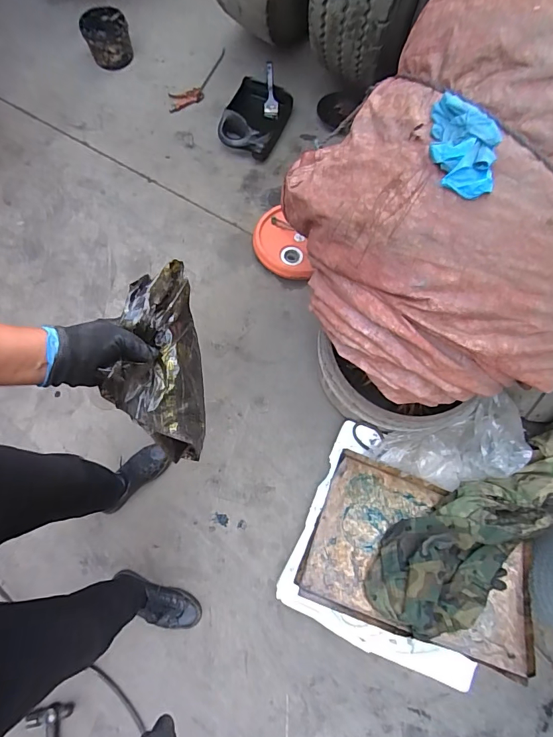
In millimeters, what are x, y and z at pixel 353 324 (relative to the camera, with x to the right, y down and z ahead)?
(152, -88, 808)

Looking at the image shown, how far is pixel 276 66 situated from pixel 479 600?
189.1 cm

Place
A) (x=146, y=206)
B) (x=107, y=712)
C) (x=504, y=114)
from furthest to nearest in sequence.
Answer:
(x=146, y=206)
(x=107, y=712)
(x=504, y=114)

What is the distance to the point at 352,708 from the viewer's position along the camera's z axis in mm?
1058

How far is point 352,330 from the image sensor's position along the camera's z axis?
0.812 metres

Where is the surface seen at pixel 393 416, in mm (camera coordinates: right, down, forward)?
(292, 120, 1017)

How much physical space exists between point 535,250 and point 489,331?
0.471 ft

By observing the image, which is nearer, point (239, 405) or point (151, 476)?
point (151, 476)

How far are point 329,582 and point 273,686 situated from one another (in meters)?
0.340

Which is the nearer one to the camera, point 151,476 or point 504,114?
point 504,114

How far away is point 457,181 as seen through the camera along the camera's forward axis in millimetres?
617

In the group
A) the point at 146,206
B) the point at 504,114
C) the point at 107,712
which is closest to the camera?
the point at 504,114

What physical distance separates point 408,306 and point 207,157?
1.188 m

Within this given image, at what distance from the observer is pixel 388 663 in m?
1.090

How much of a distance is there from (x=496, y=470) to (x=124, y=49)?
200.9 centimetres

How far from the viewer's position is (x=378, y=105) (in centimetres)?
75.9

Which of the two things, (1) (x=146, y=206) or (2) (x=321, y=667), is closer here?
(2) (x=321, y=667)

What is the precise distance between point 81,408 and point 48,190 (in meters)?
0.856

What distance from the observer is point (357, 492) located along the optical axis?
3.693 feet

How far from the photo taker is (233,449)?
1262 mm

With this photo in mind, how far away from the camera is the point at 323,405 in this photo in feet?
4.177

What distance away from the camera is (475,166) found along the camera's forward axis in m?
0.601

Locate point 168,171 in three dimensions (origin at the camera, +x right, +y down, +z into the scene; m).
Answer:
(-0.405, -0.738, 1.528)
